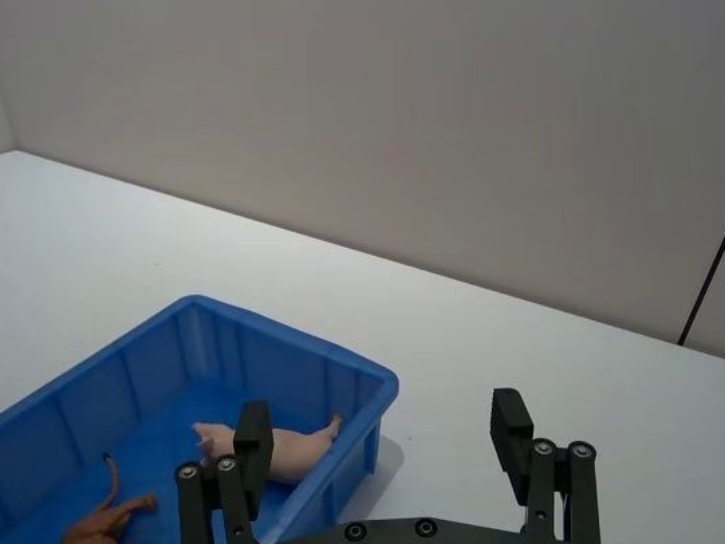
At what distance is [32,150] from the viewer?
2.797 ft

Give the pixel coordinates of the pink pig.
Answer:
(276, 450)

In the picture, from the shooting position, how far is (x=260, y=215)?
661mm

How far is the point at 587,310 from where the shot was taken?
50.4 cm

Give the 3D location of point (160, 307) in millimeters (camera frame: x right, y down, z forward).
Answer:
(-191, 34, 500)

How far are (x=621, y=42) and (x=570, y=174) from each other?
0.109 m

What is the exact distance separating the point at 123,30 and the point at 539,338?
59.0cm

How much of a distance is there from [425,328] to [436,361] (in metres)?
0.044

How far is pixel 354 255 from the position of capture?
1.936 ft

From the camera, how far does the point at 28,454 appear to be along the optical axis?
29.8cm

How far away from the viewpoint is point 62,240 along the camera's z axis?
60.5cm

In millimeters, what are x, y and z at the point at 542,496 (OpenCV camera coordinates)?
(47, 59, 137)

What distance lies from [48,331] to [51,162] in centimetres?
46.5

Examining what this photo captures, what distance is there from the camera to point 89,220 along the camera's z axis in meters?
0.649

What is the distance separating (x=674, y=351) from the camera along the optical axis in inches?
18.11

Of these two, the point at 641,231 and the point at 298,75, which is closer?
the point at 641,231

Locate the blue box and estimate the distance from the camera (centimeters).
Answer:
[343, 373], 33.7 centimeters

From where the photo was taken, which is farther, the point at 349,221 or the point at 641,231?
the point at 349,221

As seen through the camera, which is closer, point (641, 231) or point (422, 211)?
point (641, 231)
